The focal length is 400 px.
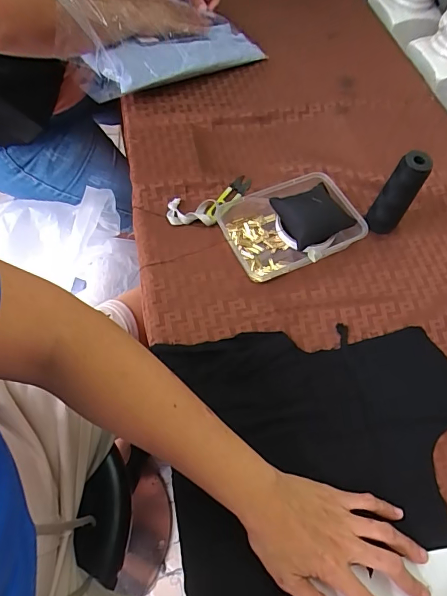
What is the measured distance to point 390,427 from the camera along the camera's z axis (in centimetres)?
43.1

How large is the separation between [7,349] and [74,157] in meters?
0.611

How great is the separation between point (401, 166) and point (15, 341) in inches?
17.41

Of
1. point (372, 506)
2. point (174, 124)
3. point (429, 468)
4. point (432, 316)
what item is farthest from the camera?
point (174, 124)

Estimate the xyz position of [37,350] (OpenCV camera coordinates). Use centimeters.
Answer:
(-13.0, 3.7, 28.1)

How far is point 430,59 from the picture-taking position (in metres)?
0.794

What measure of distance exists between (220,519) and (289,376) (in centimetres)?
15.8

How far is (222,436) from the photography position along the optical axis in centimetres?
33.9

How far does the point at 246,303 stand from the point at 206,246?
3.68 inches

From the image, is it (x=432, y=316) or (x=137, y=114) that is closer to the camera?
(x=432, y=316)

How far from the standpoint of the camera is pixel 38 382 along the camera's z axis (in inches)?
12.41

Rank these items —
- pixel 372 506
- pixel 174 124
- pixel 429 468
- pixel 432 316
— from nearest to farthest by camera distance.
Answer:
pixel 372 506, pixel 429 468, pixel 432 316, pixel 174 124

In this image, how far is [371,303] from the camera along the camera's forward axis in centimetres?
50.0

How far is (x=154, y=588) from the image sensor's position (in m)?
0.872

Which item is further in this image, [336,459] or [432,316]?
[432,316]

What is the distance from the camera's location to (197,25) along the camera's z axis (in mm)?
695

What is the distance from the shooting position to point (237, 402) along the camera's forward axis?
1.421 feet

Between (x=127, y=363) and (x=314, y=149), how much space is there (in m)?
0.476

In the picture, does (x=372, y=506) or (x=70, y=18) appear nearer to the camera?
(x=372, y=506)

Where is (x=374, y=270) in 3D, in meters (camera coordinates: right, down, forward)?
(0.197, -0.035, 0.524)

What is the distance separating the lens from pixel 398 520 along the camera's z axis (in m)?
0.384

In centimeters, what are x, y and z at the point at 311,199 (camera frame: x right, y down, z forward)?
(11.6, -13.0, 52.8)

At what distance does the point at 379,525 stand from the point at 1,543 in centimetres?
31.7
